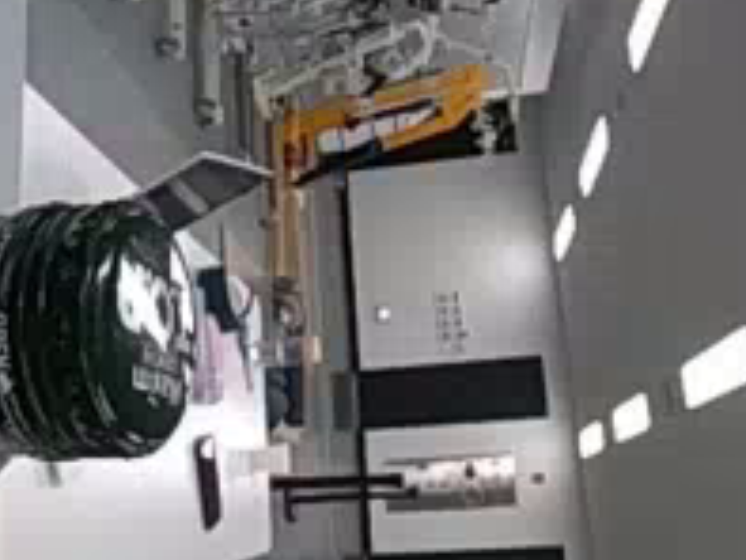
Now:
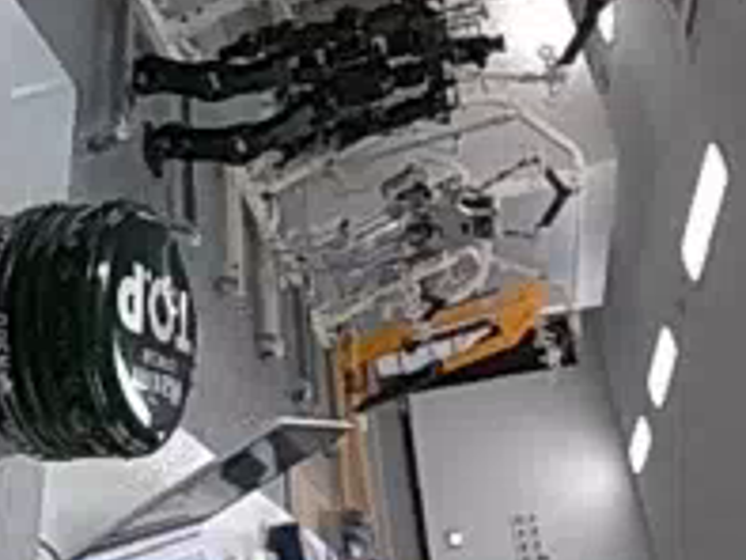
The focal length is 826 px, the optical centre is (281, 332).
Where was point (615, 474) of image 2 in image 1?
[538, 260]
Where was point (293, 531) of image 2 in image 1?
[220, 274]
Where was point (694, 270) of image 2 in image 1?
[638, 58]
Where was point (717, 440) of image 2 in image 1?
[633, 230]
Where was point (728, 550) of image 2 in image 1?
[627, 331]
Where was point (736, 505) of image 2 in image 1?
[640, 290]
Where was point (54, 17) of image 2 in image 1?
out of view
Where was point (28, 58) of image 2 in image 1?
out of view
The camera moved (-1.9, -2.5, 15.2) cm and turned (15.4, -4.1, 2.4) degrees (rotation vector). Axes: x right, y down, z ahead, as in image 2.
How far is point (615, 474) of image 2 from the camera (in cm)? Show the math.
In image 1: (538, 260)
Lens distortion: small
Corrected for the turn = (538, 260) rotated by (-15.4, 4.1, -2.4) degrees = (609, 472)
Shift in x = 609 - 615 = -6 px, too small to triangulate
Depth by eye ≈ 970.5 cm
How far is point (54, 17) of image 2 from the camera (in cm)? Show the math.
In image 1: out of view, so can't triangulate
Depth by eye ≈ 279.5 cm
